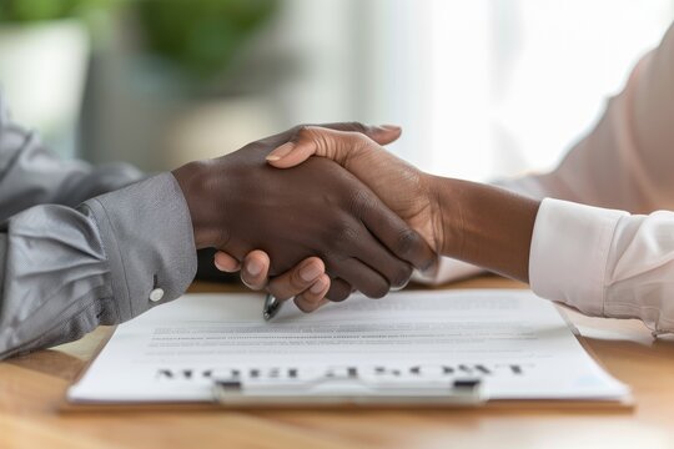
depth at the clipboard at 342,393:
69 centimetres
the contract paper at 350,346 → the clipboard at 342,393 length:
8 centimetres
